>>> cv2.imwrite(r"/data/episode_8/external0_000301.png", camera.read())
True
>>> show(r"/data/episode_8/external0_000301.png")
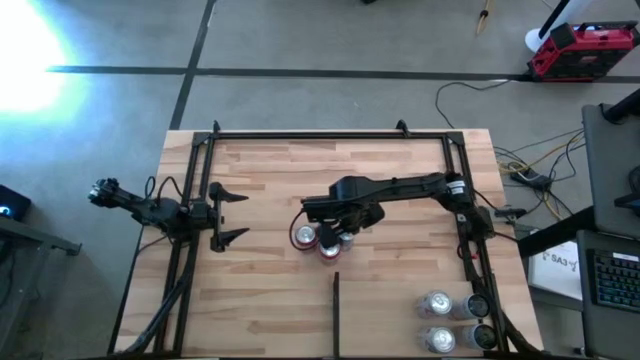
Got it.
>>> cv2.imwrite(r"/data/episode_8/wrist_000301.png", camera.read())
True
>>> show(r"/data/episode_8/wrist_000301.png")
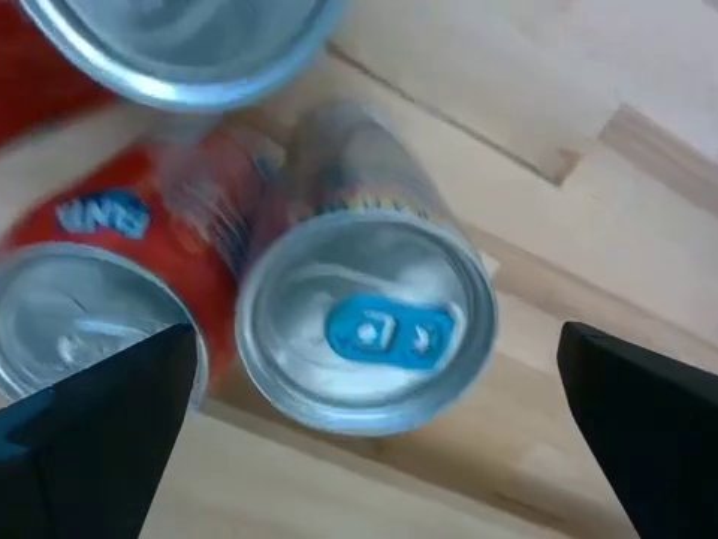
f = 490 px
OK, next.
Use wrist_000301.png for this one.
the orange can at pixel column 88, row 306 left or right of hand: Left
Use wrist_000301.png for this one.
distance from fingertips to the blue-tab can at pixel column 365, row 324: 16 mm
